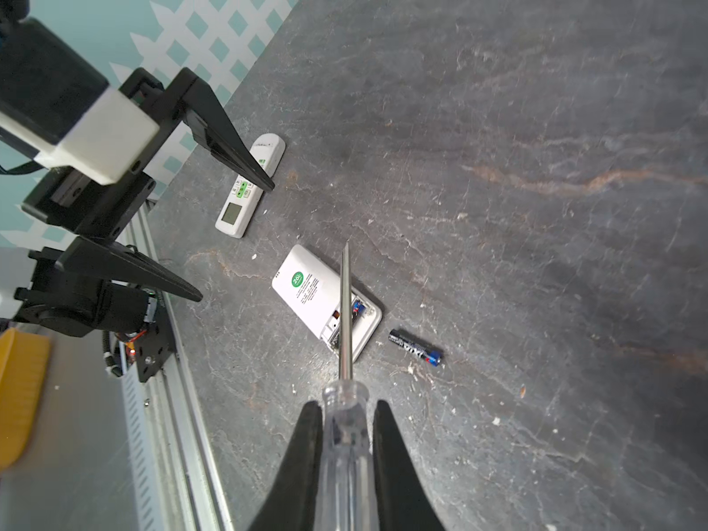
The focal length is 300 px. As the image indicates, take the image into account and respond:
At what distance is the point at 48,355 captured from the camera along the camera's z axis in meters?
0.612

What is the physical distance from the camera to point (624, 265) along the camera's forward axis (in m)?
0.189

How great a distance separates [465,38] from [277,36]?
0.388 m

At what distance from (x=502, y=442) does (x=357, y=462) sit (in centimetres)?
16.6

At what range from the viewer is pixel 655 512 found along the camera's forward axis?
6.17 inches

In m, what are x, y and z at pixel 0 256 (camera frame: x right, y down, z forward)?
(-0.376, -0.009, 0.310)

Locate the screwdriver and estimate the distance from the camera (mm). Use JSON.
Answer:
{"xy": [348, 459], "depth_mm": 74}

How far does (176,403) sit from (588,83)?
0.519 meters

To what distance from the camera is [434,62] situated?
31.9cm

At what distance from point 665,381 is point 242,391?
0.334 m

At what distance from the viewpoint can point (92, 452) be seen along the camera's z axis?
42.8 cm

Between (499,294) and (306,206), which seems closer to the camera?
(499,294)

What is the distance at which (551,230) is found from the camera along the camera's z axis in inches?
8.47

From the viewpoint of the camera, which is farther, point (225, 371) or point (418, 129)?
point (225, 371)

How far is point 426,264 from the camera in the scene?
0.842ft

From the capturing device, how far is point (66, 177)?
167 millimetres

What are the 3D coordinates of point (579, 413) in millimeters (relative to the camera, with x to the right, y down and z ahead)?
(133, 81, 181)

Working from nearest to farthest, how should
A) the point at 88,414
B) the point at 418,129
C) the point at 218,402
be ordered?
the point at 418,129 < the point at 218,402 < the point at 88,414
